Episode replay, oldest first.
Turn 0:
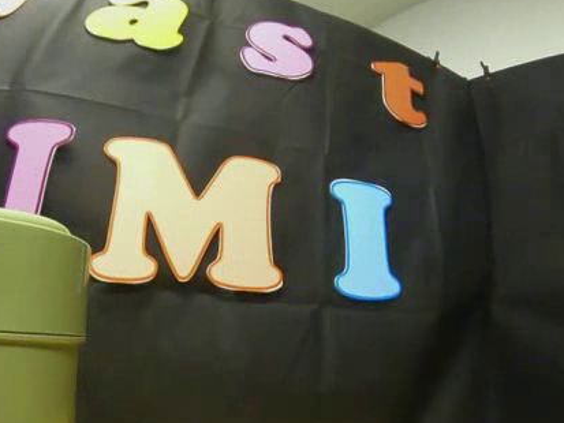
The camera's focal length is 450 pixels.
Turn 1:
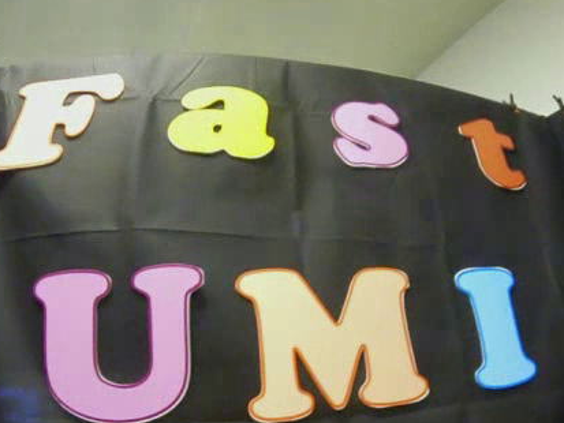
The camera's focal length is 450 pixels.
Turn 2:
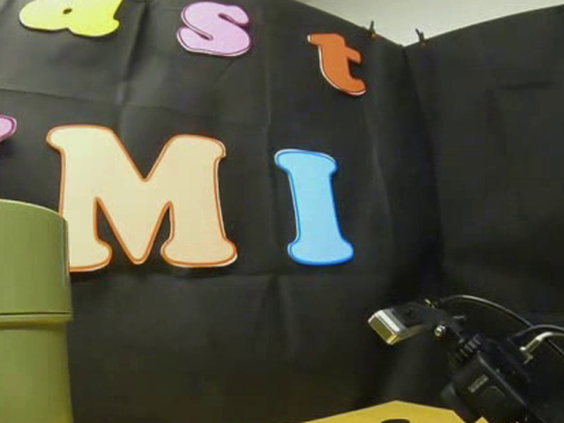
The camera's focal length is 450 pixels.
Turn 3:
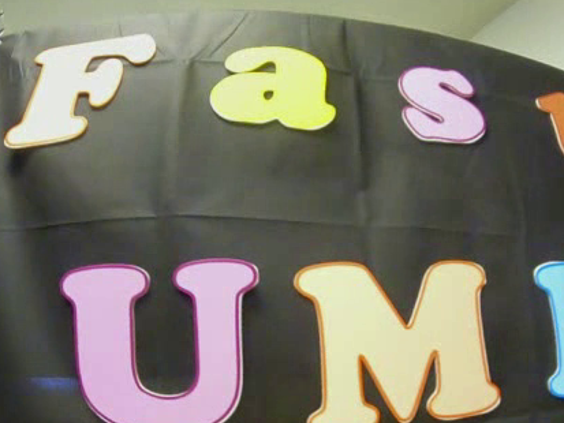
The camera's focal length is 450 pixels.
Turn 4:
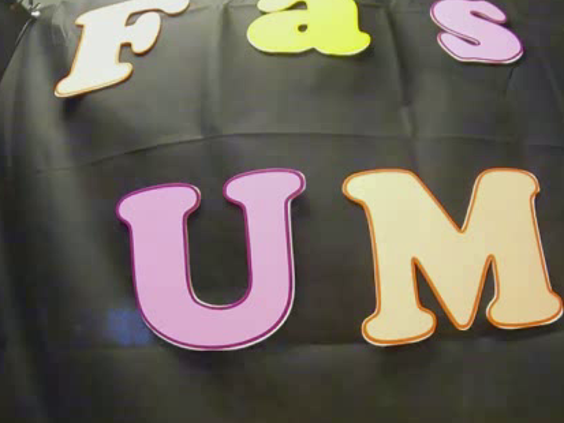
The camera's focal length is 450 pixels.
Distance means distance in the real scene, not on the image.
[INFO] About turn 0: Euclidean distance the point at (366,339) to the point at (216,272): 34 cm
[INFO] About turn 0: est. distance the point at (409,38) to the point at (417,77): 82 cm
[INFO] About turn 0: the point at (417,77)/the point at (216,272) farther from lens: the point at (417,77)
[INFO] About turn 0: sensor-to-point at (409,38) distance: 187 cm
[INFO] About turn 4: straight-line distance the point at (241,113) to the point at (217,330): 39 cm
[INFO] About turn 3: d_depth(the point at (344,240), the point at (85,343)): 11 cm
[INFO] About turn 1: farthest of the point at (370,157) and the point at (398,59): the point at (398,59)
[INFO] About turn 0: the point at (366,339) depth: 82 cm
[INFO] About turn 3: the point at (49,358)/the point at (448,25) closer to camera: the point at (49,358)
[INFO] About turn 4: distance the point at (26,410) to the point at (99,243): 36 cm
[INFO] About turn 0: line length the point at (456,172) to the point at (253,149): 59 cm
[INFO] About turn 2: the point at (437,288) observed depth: 103 cm
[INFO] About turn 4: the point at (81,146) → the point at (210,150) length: 24 cm
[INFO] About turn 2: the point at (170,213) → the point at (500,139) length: 88 cm
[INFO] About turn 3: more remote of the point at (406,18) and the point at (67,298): the point at (406,18)
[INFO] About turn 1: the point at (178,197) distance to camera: 80 cm
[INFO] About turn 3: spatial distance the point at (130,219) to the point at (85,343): 22 cm
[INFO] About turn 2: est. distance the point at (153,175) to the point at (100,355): 36 cm
